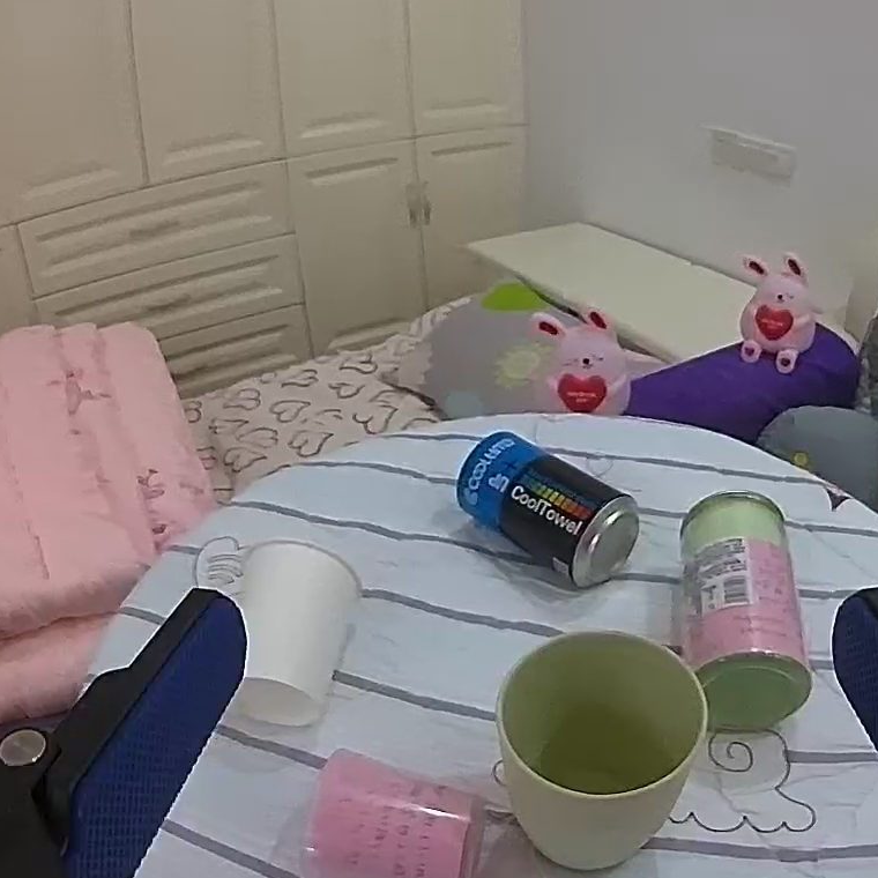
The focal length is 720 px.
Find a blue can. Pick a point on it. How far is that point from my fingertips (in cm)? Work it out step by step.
Where the fingertips would meet: at (532, 575), depth: about 13.1 cm
Blue can: at (572, 523), depth: about 41.9 cm
Forward = object depth - fingertip depth = 41.9 - 13.1 = 28.8 cm
Right of the fingertips: about 2.3 cm
Down from the fingertips: about 4.5 cm
Distance = sqrt(forward^2 + right^2 + down^2) = sqrt(28.8^2 + 2.3^2 + 4.5^2) = 29.2 cm
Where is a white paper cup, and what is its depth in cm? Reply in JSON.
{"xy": [296, 596], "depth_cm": 35.4}
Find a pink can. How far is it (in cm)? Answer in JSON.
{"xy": [738, 638], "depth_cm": 31.8}
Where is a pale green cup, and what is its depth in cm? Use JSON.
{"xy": [597, 716], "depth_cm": 29.5}
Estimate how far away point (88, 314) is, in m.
1.689
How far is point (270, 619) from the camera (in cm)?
34.1
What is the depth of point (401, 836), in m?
0.240
